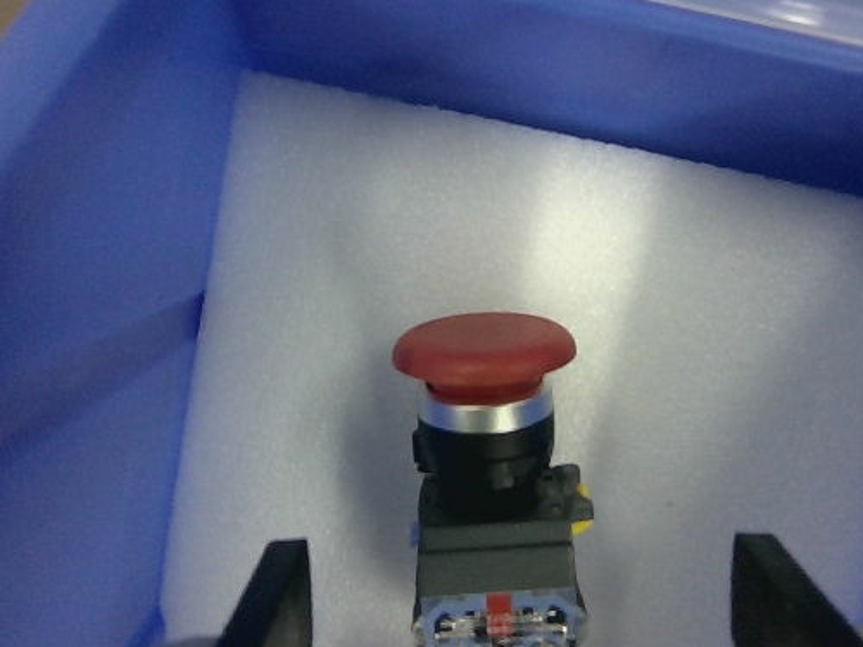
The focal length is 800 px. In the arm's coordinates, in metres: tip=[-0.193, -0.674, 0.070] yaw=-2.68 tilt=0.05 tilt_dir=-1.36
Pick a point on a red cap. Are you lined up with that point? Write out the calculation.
Red cap: pixel (477, 358)
Going straight down, the gripper lands at: (516, 555)
Gap right in the picture ≈ -0.007 m
Gap up in the picture ≈ 0.042 m
Picture right, in the arm's axes = (cos(yaw), sin(yaw)) = (cos(-2.68), sin(-2.68)) = (-0.895, -0.445)
Picture up, in the arm's axes = (-sin(yaw), cos(yaw)) = (0.445, -0.895)
Move = gap right * picture right + gap up * picture up = -0.007 * (-0.895, -0.445) + 0.042 * (0.445, -0.895) = (0.025, -0.034) m
New position = tip + move = (-0.193, -0.674) + (0.025, -0.034) = (-0.168, -0.708) m
Distance to move = sqrt(0.025^2 + (-0.034)^2) = 0.042 m
Lined up (within 0.02 m)? 0.042 >= 0.02, so no
